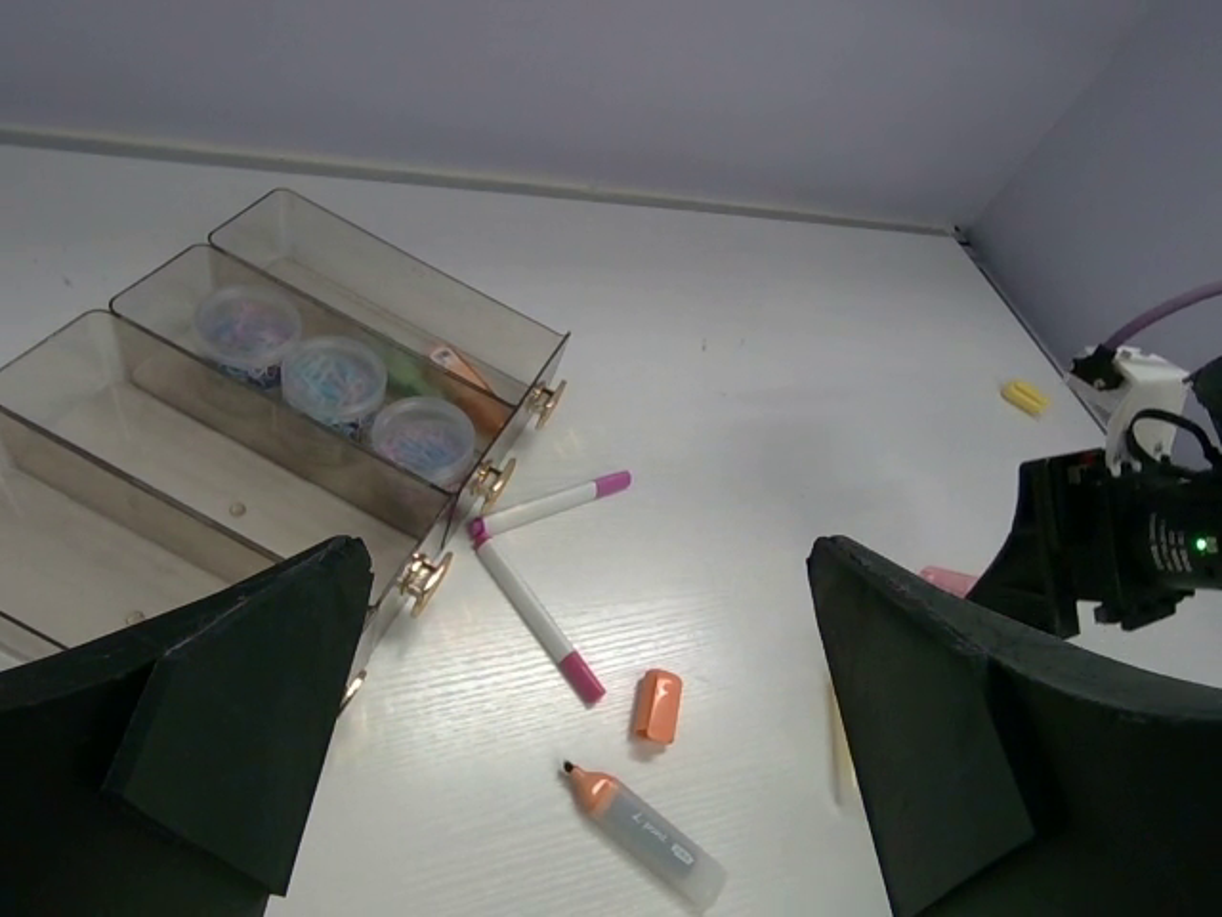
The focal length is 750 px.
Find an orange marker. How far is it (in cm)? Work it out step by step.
Pixel: (621, 812)
Edge pixels: (625, 849), (655, 812)
Span in pixels = sqrt((655 - 625)**2 + (849 - 812)**2) = 48 px
True span ~ 2.4 cm
Distance from the camera = focal length * true span / span in pixels = 750 * 2.4 / 48 = 37.5 cm
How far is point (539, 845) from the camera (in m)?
0.378
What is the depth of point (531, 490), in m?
0.503
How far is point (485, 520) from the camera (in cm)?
47.0
